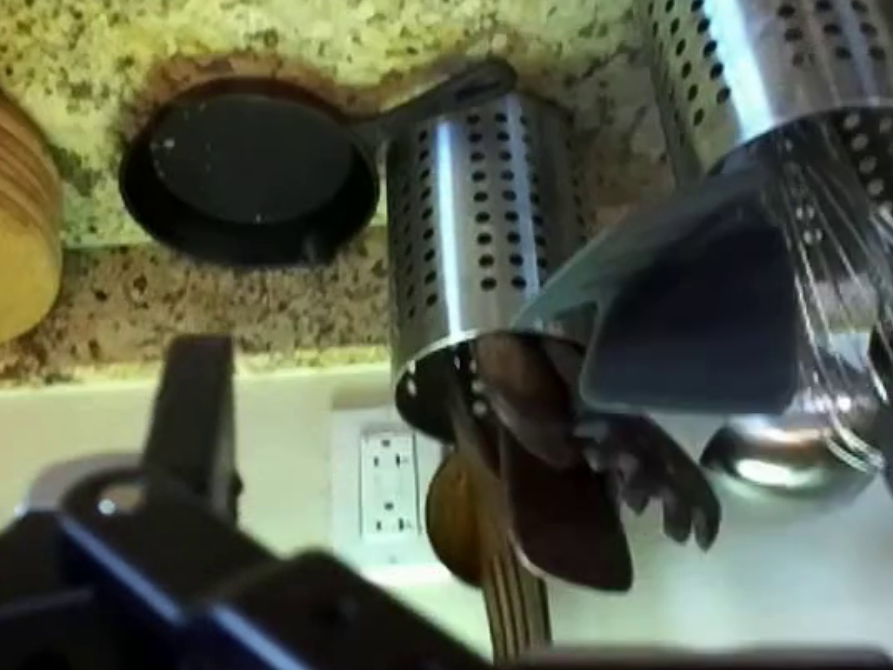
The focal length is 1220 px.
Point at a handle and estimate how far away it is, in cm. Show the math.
Pixel: (485, 82)
Opposite edges: (353, 132), (512, 69)
Apparent size = √((512 − 353)² + (132 − 69)²) = 171 px
True size ≈ 9.9 cm
Depth = focal length × true size / apparent size = 1220 × 9.9 / 171 = 70.6 cm
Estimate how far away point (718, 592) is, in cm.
65.2
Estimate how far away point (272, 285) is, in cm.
79.8
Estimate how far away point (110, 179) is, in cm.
78.4
